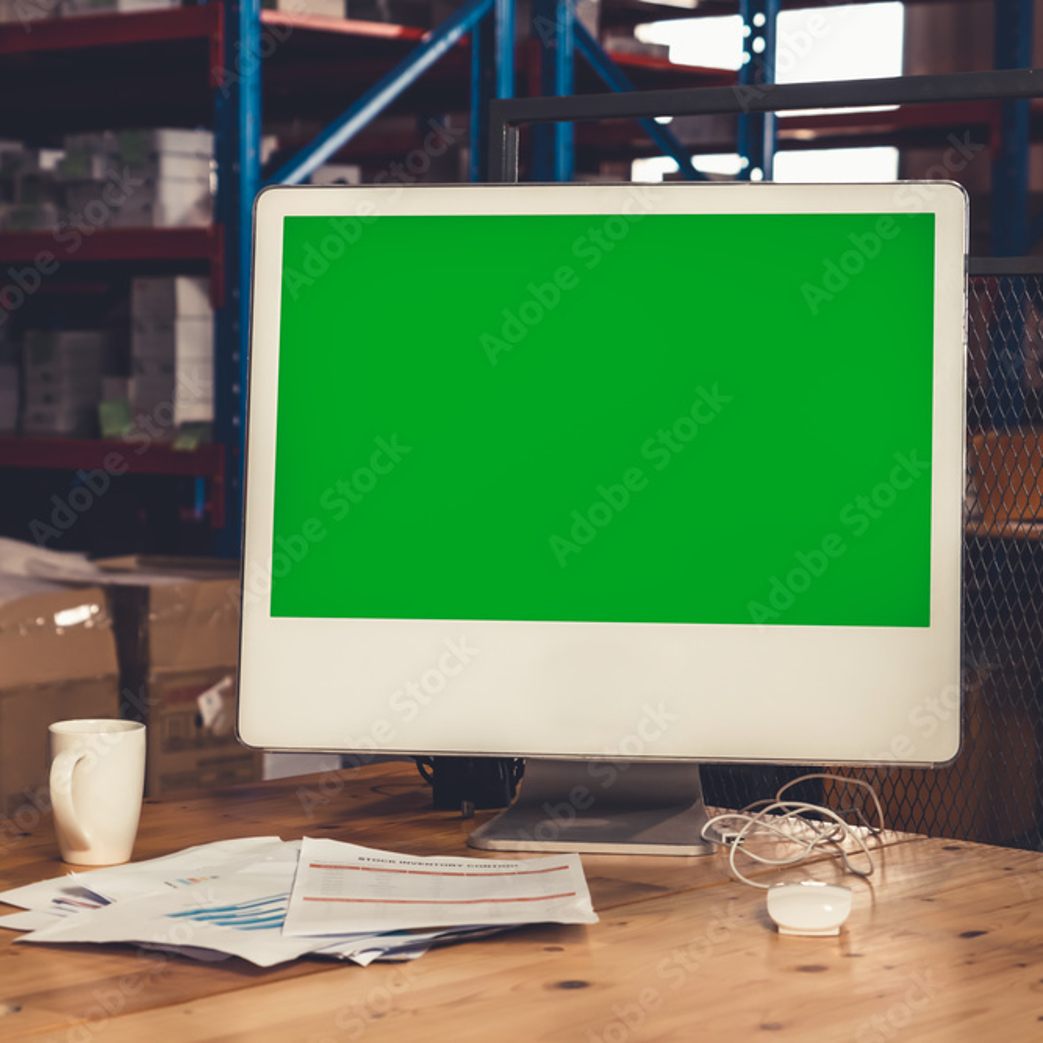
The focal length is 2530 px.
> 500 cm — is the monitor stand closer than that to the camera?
Yep.
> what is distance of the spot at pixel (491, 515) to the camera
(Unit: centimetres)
About 197 cm.
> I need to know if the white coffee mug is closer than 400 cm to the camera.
Yep.
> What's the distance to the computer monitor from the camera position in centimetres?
About 197 cm.
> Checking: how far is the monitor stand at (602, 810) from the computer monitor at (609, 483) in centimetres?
About 27 cm.
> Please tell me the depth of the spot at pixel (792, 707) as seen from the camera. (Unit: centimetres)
About 194 cm.
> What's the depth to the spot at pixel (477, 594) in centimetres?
About 196 cm.
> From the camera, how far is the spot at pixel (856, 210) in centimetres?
About 196 cm.
